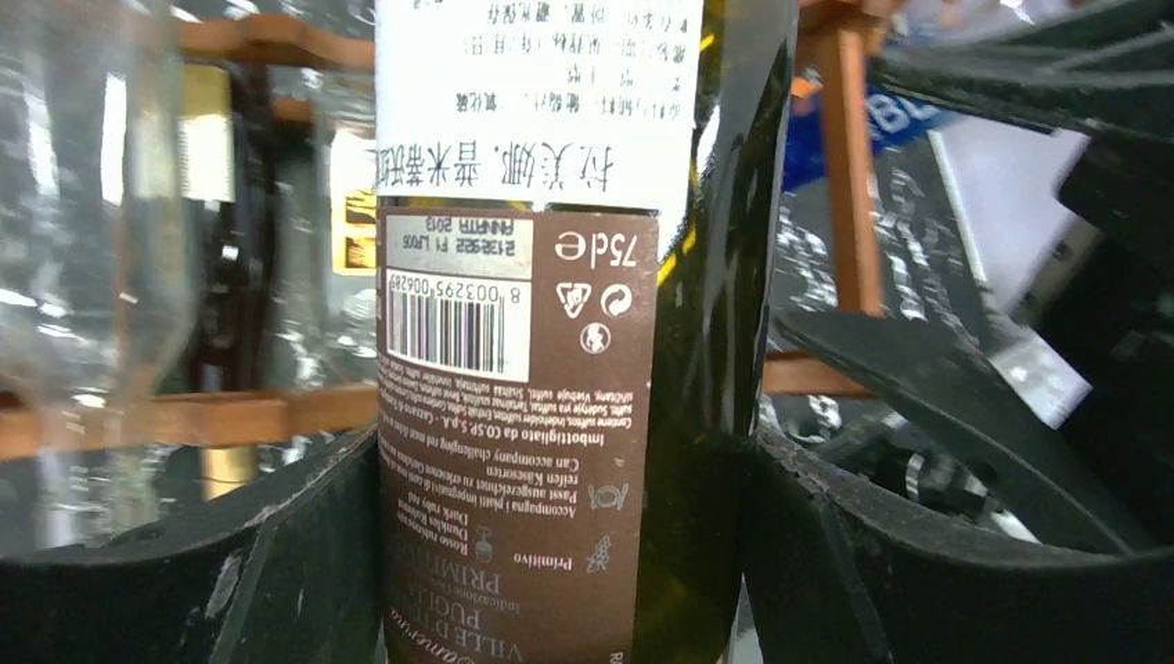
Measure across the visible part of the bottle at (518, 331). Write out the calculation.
Real size ≈ 6.2 cm
Edges: (378, 331), (764, 331)
Size in pixels = 764 - 378 = 386 px
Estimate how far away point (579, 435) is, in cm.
8.2
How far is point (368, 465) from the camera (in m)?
0.11
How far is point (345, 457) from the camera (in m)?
0.10
